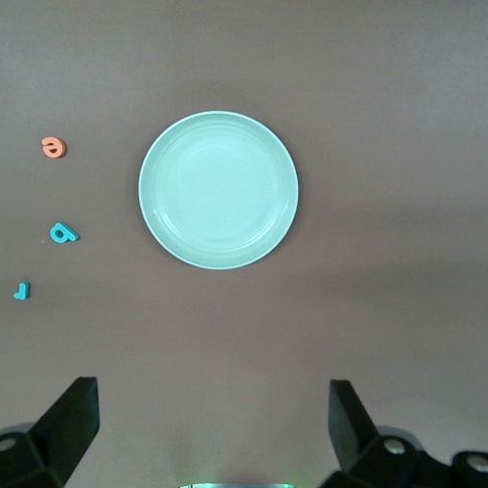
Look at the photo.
fingertip plane to the round pale mint-green plate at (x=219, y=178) (mm): 353
